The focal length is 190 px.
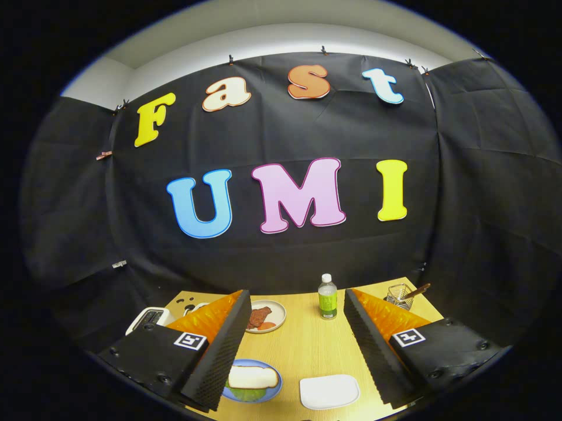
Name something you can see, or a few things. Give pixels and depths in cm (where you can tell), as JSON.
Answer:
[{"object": "round plate", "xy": [279, 310], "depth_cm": 64.2}, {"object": "wire holder", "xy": [400, 295]}, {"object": "empty white tray", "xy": [329, 390]}, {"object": "clear bottle", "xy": [327, 297]}, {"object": "wooden table", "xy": [311, 345], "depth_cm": 43.4}, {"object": "white toaster", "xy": [148, 320]}]

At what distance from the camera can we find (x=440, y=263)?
0.694 m

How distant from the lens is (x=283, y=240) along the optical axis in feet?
2.580

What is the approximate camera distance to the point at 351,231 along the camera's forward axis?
2.493 ft

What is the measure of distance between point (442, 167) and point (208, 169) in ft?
3.591

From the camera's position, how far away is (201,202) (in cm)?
79.3

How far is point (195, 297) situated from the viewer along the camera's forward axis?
800 millimetres

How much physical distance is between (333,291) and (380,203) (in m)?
0.468

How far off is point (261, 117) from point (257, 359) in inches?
39.75

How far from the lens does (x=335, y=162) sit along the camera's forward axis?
724 millimetres

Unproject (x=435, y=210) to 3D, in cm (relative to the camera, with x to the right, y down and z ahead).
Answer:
(74.8, -0.8, 71.8)

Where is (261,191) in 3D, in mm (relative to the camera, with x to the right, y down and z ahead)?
(-77, -88, 765)

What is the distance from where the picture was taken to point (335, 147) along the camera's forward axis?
71.9 cm

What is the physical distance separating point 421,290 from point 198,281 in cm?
97.2

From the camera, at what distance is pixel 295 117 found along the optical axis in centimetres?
71.6

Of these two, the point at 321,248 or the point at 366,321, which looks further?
the point at 321,248
